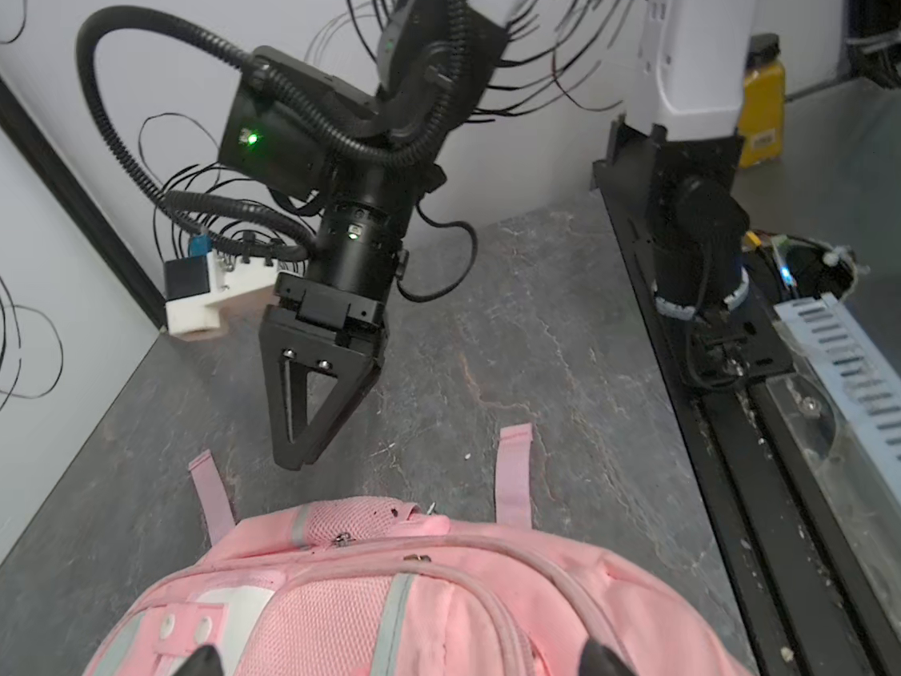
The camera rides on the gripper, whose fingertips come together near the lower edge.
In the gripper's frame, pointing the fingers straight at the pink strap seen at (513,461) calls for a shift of 9 centimeters right and 17 centimeters down.
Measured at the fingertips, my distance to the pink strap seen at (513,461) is 34 centimeters.
